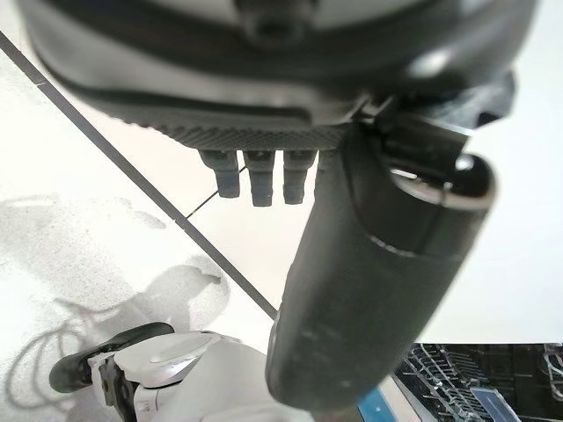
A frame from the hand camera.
Checking: how far is the spot at pixel (199, 295) from my camera right now?
[1] 67.8 cm [2] 111.9 cm [3] 41.1 cm
1
From this vantage point, how far off is the spot at pixel (76, 244)?
[1] 56.2 cm [2] 107.6 cm
1
i need the depth for the spot at pixel (237, 272)
[1] 120.9 cm [2] 73.9 cm
2
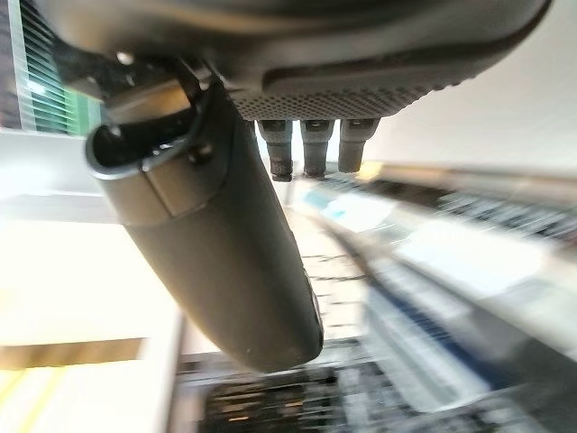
Checking: how far is the spot at pixel (98, 15) from my camera right now?
[1] 7.6 cm [2] 2.2 cm [3] 4.1 cm
3
From this vantage point, how far off is the spot at pixel (187, 280)?
[1] 6.5 cm [2] 9.9 cm
1
i need the depth for the spot at pixel (251, 310)
[1] 15.3 cm [2] 7.4 cm
2
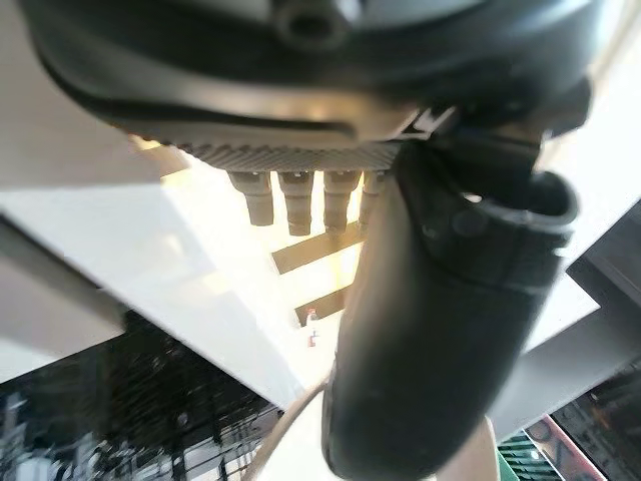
Checking: how far is the spot at pixel (356, 429) from my camera right now?
[1] 4.4 cm [2] 9.1 cm
2
From this vantage point, how far off is the spot at pixel (132, 136)?
[1] 36.0 cm [2] 13.9 cm [3] 22.4 cm [4] 8.7 cm
4
i need the depth for the spot at pixel (199, 206)
[1] 7.6 cm [2] 11.8 cm [3] 18.4 cm
2
